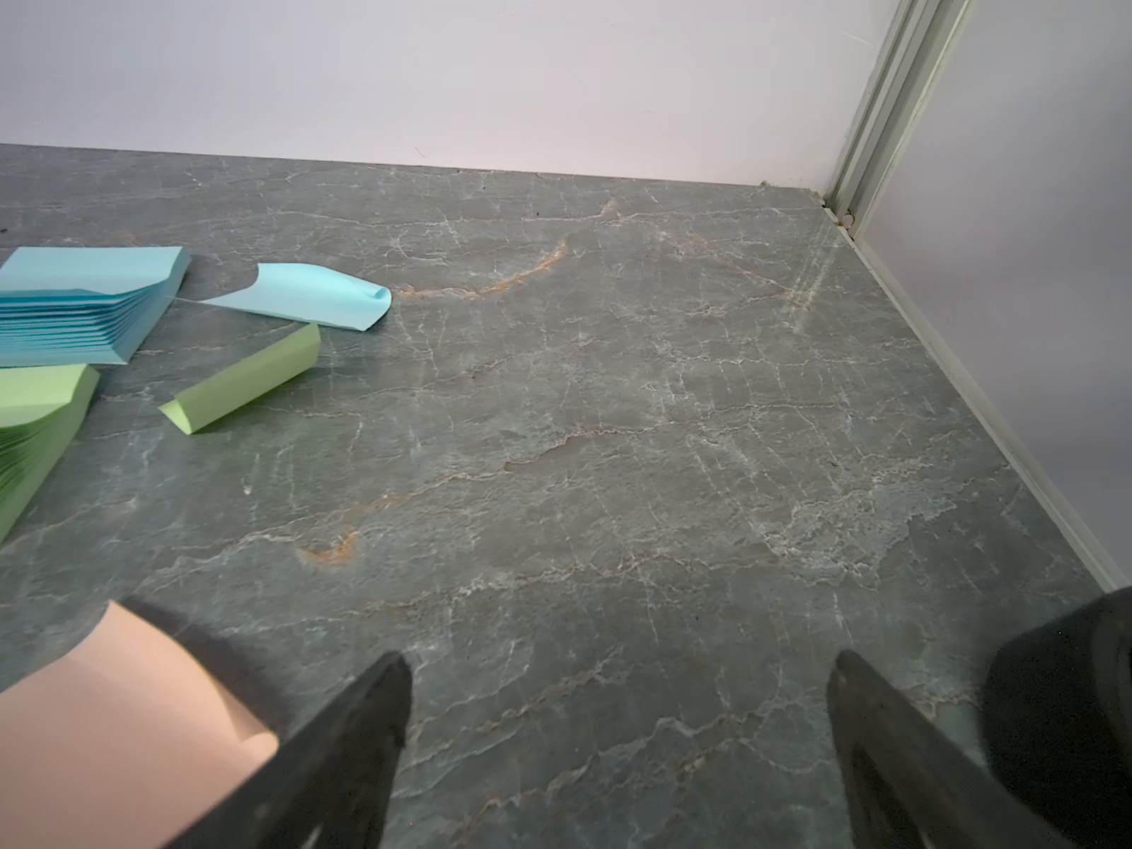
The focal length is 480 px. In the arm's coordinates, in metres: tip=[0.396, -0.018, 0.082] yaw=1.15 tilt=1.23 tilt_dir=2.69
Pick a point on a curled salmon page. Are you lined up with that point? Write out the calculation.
Curled salmon page: at (100, 719)
Where the gripper would land if lowered straight down: (601, 757)
Error right in the picture ≈ -0.146 m
Error up in the picture ≈ 0.005 m
Picture right, in the arm's axes = (cos(yaw), sin(yaw)) = (cos(1.15), sin(1.15)) = (0.408, 0.913)
Picture up, in the arm's axes = (-sin(yaw), cos(yaw)) = (-0.913, 0.408)
Move = error right × picture right + error up × picture up = -0.146 × (0.408, 0.913) + 0.005 × (-0.913, 0.408) = (-0.064, -0.131) m
Target = tip + move = (0.396, -0.018) + (-0.064, -0.131) = (0.332, -0.149) m
Length of the move = √((-0.064)² + (-0.131)²) = 0.146 m
Lined up (within 0.02 m)? 0.146 ≥ 0.02, so no
